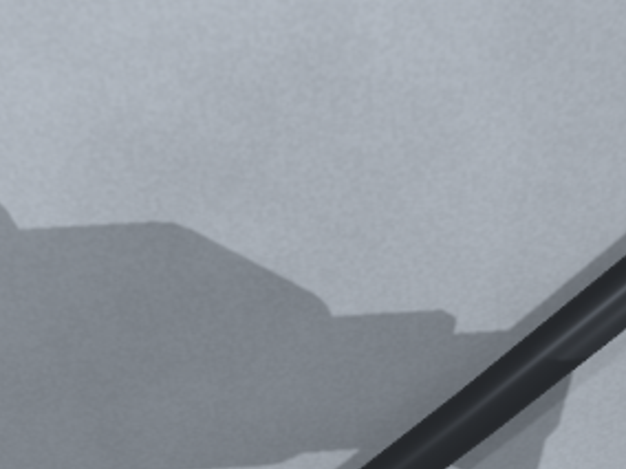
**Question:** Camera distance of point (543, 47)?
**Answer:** Depth: 94 millimeters.

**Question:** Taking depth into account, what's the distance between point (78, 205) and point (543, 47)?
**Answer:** They're about 53 millimeters apart.

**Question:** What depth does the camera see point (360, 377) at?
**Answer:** 113 millimeters from the camera.

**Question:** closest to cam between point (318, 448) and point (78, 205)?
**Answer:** Point (78, 205) is closer to the camera.

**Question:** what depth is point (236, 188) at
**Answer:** The depth is 98 millimeters.

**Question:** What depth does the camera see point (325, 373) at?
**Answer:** Somewhere near 112 millimeters.

